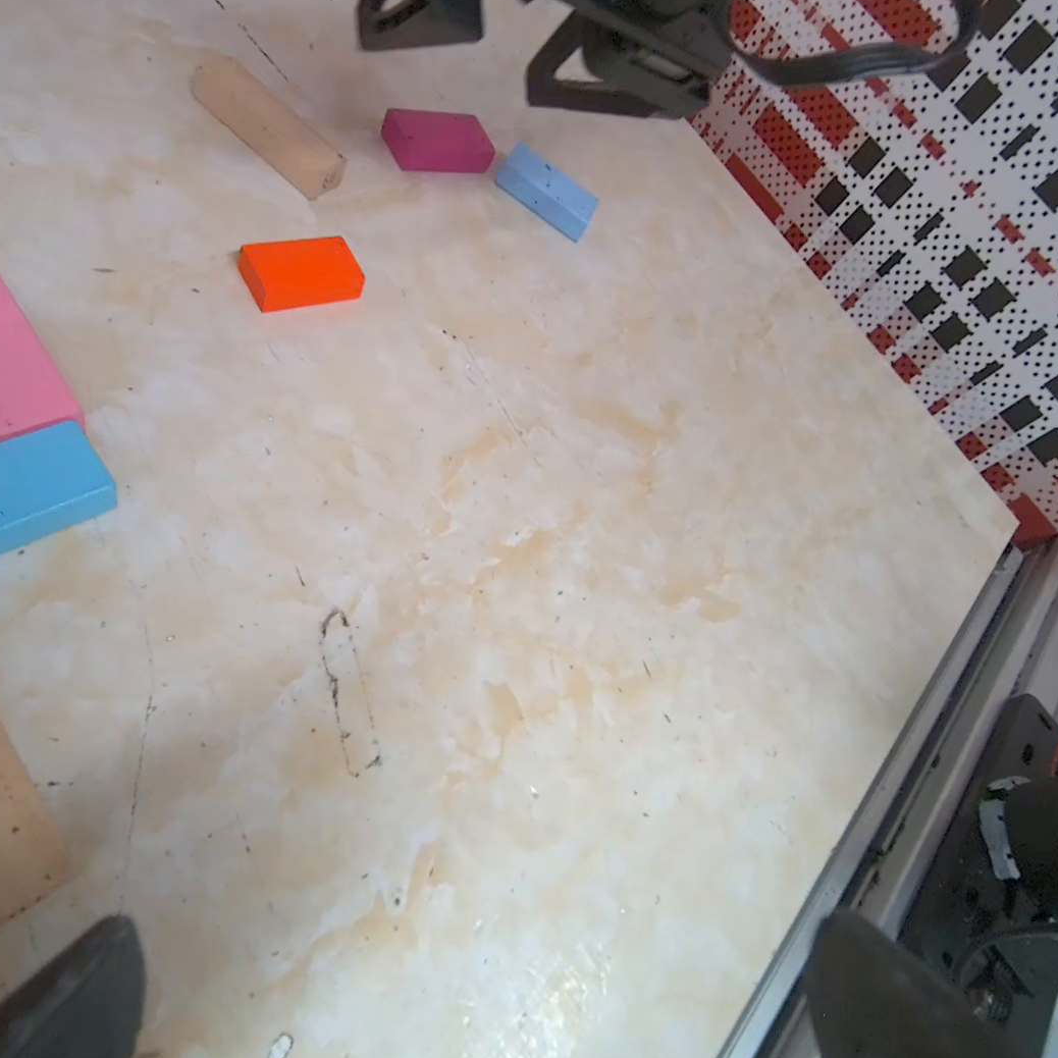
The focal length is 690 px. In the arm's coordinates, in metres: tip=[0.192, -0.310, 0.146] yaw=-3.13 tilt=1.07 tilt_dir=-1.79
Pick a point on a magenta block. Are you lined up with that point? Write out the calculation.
Magenta block: pixel (437, 140)
Spot straight below the gripper: (297, 991)
Error right in the image ≈ 0.022 m
Error up in the image ≈ 0.386 m
Image right, in the arm's axes = (cos(yaw), sin(yaw)) = (cos(-3.13), sin(-3.13)) = (-1.000, -0.012)
Image up, in the arm's axes = (-sin(yaw), cos(yaw)) = (0.012, -1.000)
Move = error right × image right + error up × image up = 0.022 × (-1.000, -0.012) + 0.386 × (0.012, -1.000) = (-0.017, -0.386) m
Goal = tip + move = (0.192, -0.310) + (-0.017, -0.386) = (0.175, -0.696) m
Length of the move = √((-0.017)² + (-0.386)²) = 0.386 m
Lined up (within 0.02 m)? 0.386 ≥ 0.02, so no
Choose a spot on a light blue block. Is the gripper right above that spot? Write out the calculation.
Light blue block: pixel (544, 191)
Spot straight below the gripper: (297, 991)
Error right in the image ≈ 0.090 m
Error up in the image ≈ 0.384 m
Image right, in the arm's axes = (cos(yaw), sin(yaw)) = (cos(-3.13), sin(-3.13)) = (-1.000, -0.012)
Image up, in the arm's axes = (-sin(yaw), cos(yaw)) = (0.012, -1.000)
Move = error right × image right + error up × image up = 0.090 × (-1.000, -0.012) + 0.384 × (0.012, -1.000) = (-0.085, -0.385) m
Goal = tip + move = (0.192, -0.310) + (-0.085, -0.385) = (0.107, -0.695) m
Length of the move = √((-0.085)² + (-0.385)²) = 0.394 m
Lined up (within 0.02 m)? 0.394 ≥ 0.02, so no
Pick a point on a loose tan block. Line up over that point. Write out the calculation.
Loose tan block: pixel (267, 124)
Spot straight below the gripper: (297, 991)
Error right in the image ≈ -0.064 m
Error up in the image ≈ 0.338 m
Image right, in the arm's axes = (cos(yaw), sin(yaw)) = (cos(-3.13), sin(-3.13)) = (-1.000, -0.012)
Image up, in the arm's axes = (-sin(yaw), cos(yaw)) = (0.012, -1.000)
Move = error right × image right + error up × image up = -0.064 × (-1.000, -0.012) + 0.338 × (0.012, -1.000) = (0.068, -0.337) m
Goal = tip + move = (0.192, -0.310) + (0.068, -0.337) = (0.260, -0.647) m
Length of the move = √(0.068² + (-0.337)²) = 0.344 m
Lined up before the move (within 0.02 m)? 0.344 ≥ 0.02, so no
